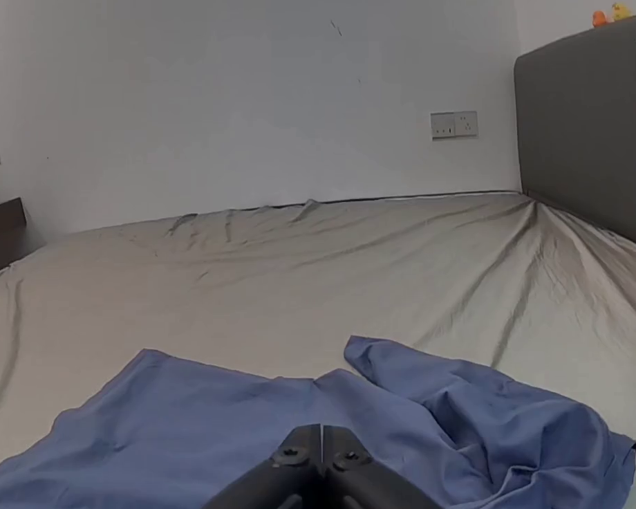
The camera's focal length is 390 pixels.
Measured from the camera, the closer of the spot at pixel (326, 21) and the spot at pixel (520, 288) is the spot at pixel (520, 288).
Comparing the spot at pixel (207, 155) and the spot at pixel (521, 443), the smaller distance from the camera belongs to the spot at pixel (521, 443).
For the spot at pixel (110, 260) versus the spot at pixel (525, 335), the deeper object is the spot at pixel (110, 260).
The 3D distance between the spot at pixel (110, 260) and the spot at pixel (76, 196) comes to 0.73 m.
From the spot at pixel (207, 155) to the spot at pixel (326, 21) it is 0.68 m.
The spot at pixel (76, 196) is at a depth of 1.56 m.
